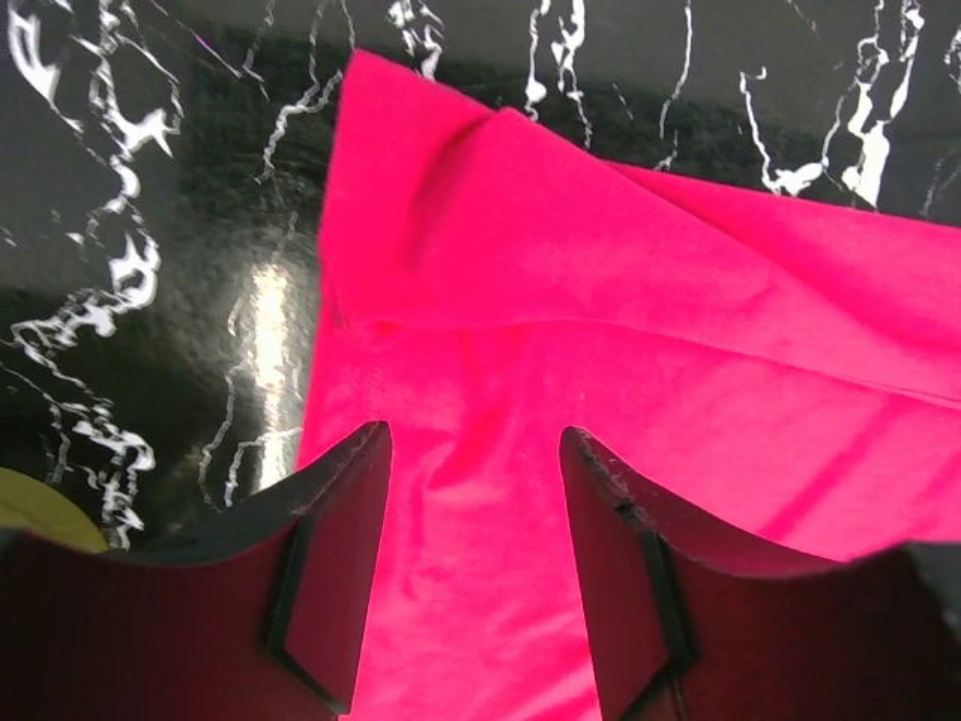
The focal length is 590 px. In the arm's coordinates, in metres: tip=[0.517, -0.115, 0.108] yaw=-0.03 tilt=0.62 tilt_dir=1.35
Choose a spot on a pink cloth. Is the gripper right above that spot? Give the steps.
Pink cloth: at (759, 346)
Where the gripper would land: (447, 355)
Offset right in the picture ≈ 0.126 m
Offset up in the picture ≈ 0.005 m
Picture right, in the arm's axes = (cos(yaw), sin(yaw)) = (cos(-0.03), sin(-0.03)) = (1.000, -0.030)
Picture up, in the arm's axes = (-sin(yaw), cos(yaw)) = (0.030, 1.000)
Move = offset right * picture right + offset up * picture up = 0.126 * (1.000, -0.030) + 0.005 * (0.030, 1.000) = (0.126, 0.001) m
New position = tip + move = (0.517, -0.115) + (0.126, 0.001) = (0.643, -0.114) m
Length of the move = sqrt(0.126^2 + 0.001^2) = 0.126 m
Lined up (within 0.02 m)? 0.126 >= 0.02, so no
